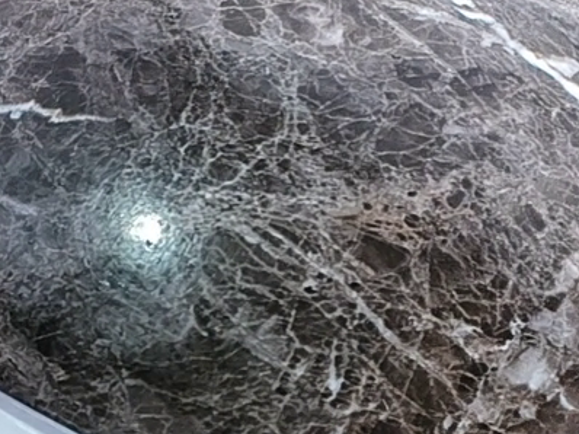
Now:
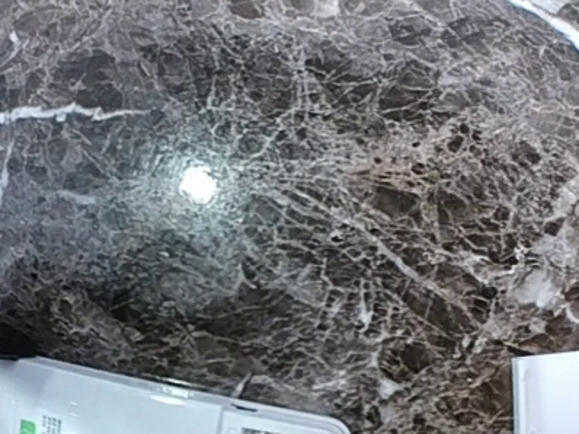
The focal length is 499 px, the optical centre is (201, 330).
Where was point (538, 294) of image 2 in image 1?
[532, 375]
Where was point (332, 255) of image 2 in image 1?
[302, 308]
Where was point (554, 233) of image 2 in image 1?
[554, 309]
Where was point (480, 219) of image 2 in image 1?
[476, 285]
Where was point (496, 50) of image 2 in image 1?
[507, 105]
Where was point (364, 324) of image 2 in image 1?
[332, 392]
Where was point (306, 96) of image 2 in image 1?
[294, 126]
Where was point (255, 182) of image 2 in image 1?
[222, 213]
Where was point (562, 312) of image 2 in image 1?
[555, 397]
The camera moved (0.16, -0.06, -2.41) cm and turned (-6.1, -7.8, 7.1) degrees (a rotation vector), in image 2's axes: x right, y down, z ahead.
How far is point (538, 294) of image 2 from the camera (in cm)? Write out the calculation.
Match in image 1: (532, 375)
Lens distortion: too large to triangulate
Estimated depth ≈ 11.6 cm
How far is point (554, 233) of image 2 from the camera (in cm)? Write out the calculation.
Match in image 1: (554, 309)
Lens distortion: too large to triangulate
Estimated depth ≈ 11.4 cm
